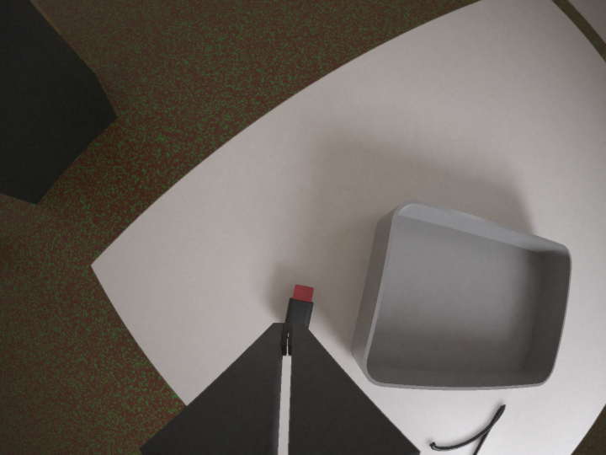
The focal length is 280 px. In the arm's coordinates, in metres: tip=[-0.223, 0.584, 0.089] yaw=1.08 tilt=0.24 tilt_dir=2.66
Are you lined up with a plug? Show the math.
Plug: at (300, 306)
Spot straight below the gripper: (292, 304)
Gap right in the picture ≈ 0.008 m
Gap up in the picture ≈ -0.002 m
Picture right, in the arm's axes = (cos(yaw), sin(yaw)) = (cos(1.08), sin(1.08)) = (0.471, 0.882)
Picture up, in the arm's axes = (-sin(yaw), cos(yaw)) = (-0.882, 0.471)
Move = gap right * picture right + gap up * picture up = 0.008 * (0.471, 0.882) + (-0.002) * (-0.882, 0.471) = (0.006, 0.006) m
Target = tip + move = (-0.223, 0.584) + (0.006, 0.006) = (-0.217, 0.590) m
Length of the move = sqrt(0.006^2 + 0.006^2) = 0.008 m
Lined up (within 0.02 m)? 0.008 < 0.02, so yes
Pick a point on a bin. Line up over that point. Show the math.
Bin: at (459, 302)
Spot straight below the gripper: (292, 304)
Gap right in the picture ≈ 0.179 m
Gap up in the picture ≈ -0.013 m
Picture right, in the arm's axes = (cos(yaw), sin(yaw)) = (cos(1.08), sin(1.08)) = (0.471, 0.882)
Picture up, in the arm's axes = (-sin(yaw), cos(yaw)) = (-0.882, 0.471)
Move = gap right * picture right + gap up * picture up = 0.179 * (0.471, 0.882) + (-0.013) * (-0.882, 0.471) = (0.096, 0.152) m
Target = tip + move = (-0.223, 0.584) + (0.096, 0.152) = (-0.127, 0.736) m
Length of the move = sqrt(0.096^2 + 0.152^2) = 0.180 m
Lined up before the move (within 0.02 m)? 0.180 >= 0.02, so no
